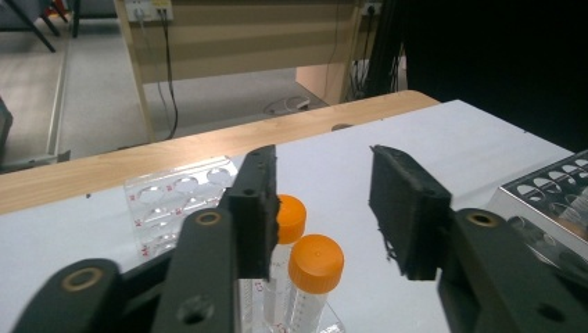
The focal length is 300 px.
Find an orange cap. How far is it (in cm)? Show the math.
Location: (315, 268)
Edge pixels: (310, 291), (321, 236)
Size in the image = √((321 - 310)² + (291 - 236)²) = 56 px
True size ≈ 2.1 cm
Depth = focal length · true size / size in the image = 300 · 2.1 / 56 = 11.2 cm
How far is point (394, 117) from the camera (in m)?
0.48
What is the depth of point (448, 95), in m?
1.23
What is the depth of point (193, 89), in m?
2.10
